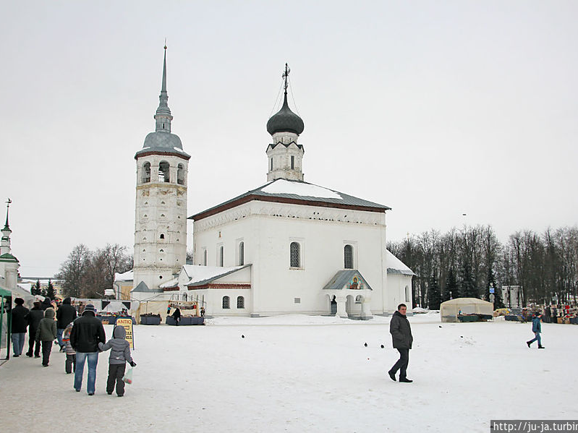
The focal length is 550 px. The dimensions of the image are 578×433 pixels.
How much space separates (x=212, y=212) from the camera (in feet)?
157

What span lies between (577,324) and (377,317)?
14.0 m

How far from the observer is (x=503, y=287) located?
5601 centimetres

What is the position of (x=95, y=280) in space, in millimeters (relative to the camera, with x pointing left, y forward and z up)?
(25461, 72072, -8480)

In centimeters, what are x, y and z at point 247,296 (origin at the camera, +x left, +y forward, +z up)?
(303, 4030, -589)

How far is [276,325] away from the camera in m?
32.9

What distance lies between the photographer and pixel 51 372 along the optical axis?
12.6 m

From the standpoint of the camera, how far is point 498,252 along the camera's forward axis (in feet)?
227

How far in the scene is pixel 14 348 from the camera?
51.3ft

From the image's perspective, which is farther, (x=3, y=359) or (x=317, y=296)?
(x=317, y=296)

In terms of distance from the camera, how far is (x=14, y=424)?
7611 mm

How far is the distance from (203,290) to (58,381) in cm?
2850

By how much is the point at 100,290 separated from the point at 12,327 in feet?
194

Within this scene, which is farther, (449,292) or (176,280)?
(449,292)

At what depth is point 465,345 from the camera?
1945 cm

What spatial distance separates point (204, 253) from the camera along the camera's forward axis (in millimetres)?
49875

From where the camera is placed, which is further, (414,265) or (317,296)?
(414,265)

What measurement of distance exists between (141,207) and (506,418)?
149 feet

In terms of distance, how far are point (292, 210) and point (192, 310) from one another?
12.1 meters

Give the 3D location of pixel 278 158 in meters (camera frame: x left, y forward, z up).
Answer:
(0.93, 50.18, 5.28)

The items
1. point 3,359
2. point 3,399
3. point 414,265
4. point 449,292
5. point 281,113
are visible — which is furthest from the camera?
point 414,265

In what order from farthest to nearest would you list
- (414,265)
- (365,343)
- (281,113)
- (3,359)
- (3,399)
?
(414,265)
(281,113)
(365,343)
(3,359)
(3,399)

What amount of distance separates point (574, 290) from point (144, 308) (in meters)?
49.6
